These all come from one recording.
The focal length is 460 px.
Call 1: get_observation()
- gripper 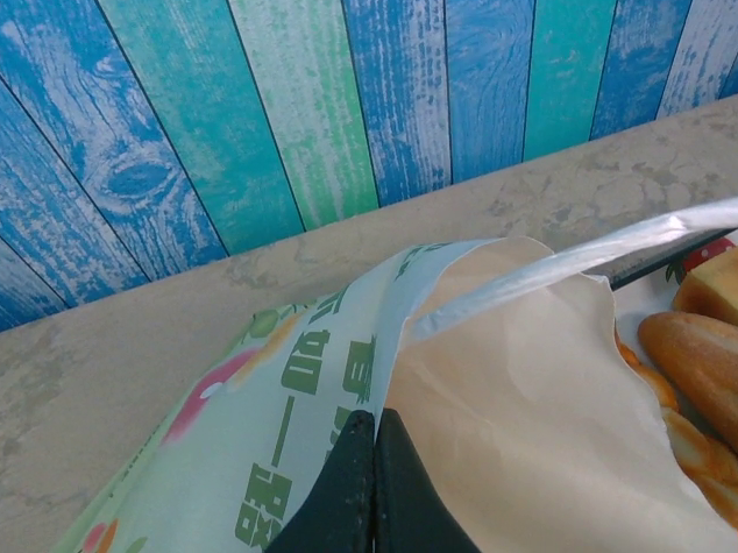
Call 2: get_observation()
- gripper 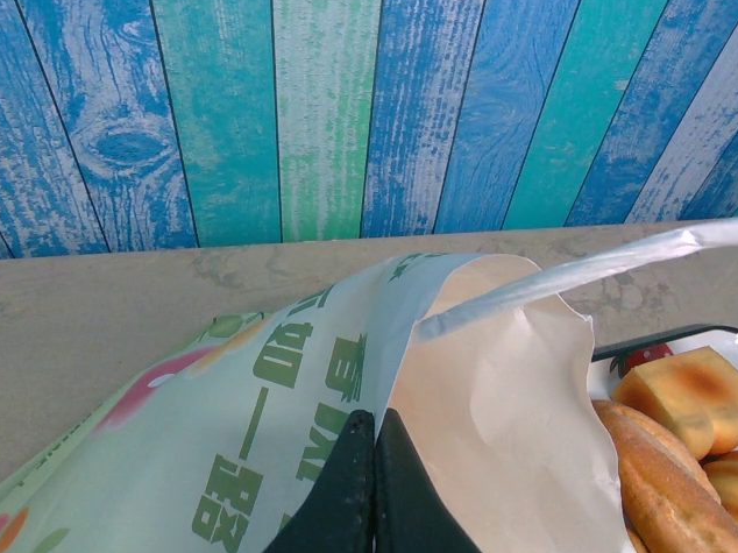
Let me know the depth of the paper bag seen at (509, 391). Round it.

14cm

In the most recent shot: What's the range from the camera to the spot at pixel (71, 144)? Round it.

42cm

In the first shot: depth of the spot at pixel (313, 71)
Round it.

43cm

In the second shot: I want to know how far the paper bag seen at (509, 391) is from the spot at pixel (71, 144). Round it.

46cm

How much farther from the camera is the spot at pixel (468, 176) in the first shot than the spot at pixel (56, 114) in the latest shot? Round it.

16cm

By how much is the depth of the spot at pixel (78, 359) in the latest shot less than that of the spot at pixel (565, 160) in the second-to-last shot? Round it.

15cm

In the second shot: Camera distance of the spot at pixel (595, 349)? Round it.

45cm

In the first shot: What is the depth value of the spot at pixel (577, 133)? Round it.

56cm

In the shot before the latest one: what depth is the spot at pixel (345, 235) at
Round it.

51cm

